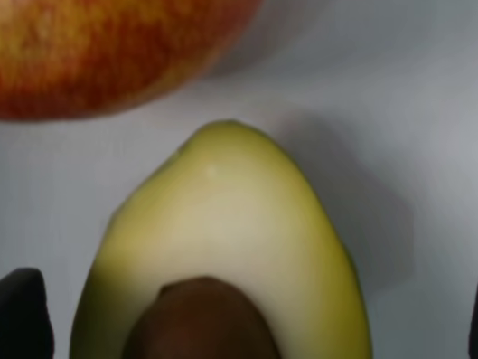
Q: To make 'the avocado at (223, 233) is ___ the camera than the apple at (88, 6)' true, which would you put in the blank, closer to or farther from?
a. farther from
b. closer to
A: a
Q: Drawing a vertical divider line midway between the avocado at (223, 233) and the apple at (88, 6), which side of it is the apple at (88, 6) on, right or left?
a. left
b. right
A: a
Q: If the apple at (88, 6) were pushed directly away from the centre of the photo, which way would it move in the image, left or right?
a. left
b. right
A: a
